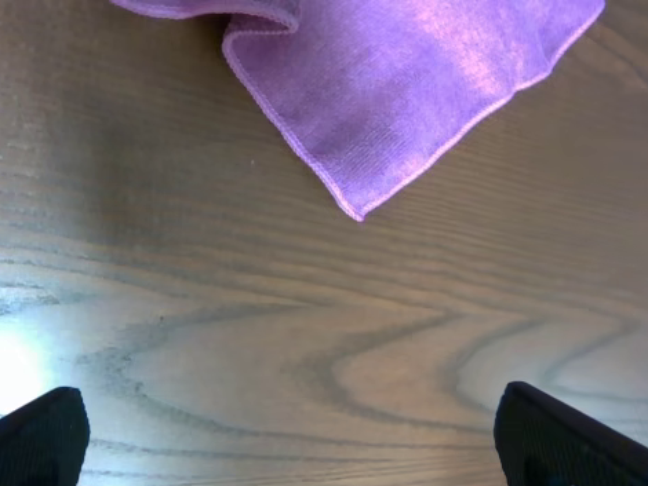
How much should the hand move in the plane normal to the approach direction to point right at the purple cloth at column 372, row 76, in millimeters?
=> right by 50 / up by 49
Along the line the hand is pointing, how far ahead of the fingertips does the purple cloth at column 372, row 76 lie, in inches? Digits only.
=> 7.5
